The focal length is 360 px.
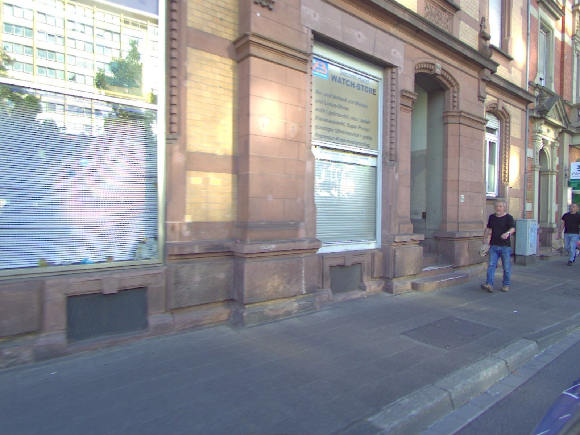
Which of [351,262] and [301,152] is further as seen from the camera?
[351,262]

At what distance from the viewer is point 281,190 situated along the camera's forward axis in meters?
4.83

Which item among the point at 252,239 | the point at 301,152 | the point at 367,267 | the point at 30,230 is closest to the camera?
the point at 30,230

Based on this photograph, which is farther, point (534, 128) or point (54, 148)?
point (534, 128)

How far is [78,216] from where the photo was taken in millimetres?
3897

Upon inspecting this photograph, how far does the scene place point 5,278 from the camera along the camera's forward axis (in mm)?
3317

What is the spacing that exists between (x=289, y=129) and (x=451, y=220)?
4.72 meters

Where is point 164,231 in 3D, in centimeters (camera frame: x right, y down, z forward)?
(-147, 16, 419)

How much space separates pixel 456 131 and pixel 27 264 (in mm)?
7897

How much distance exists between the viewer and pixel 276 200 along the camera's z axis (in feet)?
15.6

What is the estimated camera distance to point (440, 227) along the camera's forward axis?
26.5ft

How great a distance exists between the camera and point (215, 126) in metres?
4.55

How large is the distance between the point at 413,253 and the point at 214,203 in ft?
12.8

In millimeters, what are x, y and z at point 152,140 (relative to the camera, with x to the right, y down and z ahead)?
(-1670, -898, 4346)

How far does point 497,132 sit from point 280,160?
8166mm

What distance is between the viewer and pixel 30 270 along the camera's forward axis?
3.41 metres

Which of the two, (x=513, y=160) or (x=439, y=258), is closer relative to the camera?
(x=439, y=258)

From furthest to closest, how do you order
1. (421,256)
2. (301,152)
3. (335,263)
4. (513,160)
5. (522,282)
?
(513,160)
(522,282)
(421,256)
(335,263)
(301,152)

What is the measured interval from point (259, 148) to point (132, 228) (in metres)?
1.79

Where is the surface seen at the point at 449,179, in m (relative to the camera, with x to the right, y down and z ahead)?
(3.46, -0.79, 7.85)

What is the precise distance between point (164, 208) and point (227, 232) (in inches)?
35.0

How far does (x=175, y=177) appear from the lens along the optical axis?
424 cm

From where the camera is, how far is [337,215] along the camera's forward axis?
5962 mm
